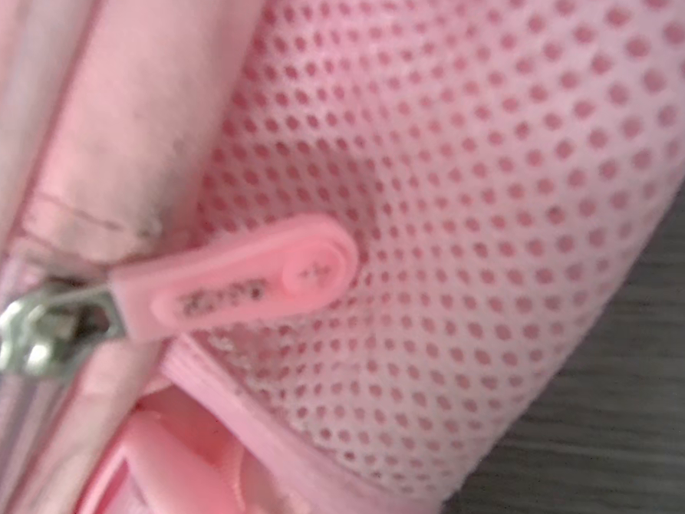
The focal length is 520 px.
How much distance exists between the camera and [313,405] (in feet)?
0.24

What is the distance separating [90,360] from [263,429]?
0.02 metres

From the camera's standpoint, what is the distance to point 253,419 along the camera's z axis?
0.241 feet

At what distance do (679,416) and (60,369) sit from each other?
97 millimetres

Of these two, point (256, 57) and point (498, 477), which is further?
point (498, 477)

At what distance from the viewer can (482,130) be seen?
0.06 metres

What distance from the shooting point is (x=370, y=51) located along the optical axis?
65 millimetres

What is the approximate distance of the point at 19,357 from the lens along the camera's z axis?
6.6 cm

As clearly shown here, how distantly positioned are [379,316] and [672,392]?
58 millimetres

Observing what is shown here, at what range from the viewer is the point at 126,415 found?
7.6 centimetres

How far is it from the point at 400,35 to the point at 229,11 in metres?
0.02

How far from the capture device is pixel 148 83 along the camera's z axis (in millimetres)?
62

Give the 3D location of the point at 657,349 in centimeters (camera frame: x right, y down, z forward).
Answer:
(5.6, 1.5, 8.4)

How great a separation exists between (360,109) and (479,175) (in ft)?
0.06

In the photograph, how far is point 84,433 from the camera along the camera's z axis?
0.240 ft

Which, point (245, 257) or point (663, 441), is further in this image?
point (663, 441)

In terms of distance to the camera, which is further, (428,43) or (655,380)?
(655,380)

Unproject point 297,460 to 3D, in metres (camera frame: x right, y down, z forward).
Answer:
(-0.006, 0.028, 0.074)

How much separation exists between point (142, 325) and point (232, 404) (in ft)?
0.06

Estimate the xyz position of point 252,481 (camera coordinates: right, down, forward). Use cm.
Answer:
(-1.3, 3.2, 7.9)

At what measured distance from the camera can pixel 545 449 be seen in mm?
91
